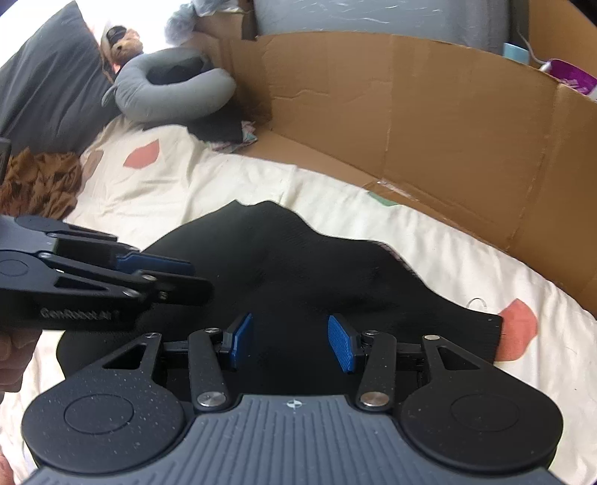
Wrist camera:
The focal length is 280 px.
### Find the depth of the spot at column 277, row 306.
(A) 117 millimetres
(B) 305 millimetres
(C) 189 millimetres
C

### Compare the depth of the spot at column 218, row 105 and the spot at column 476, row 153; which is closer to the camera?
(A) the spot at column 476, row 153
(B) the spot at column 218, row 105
A

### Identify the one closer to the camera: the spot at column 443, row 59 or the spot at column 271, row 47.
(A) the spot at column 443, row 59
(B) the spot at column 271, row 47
A

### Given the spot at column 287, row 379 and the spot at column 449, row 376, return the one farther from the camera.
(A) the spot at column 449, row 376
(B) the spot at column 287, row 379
B

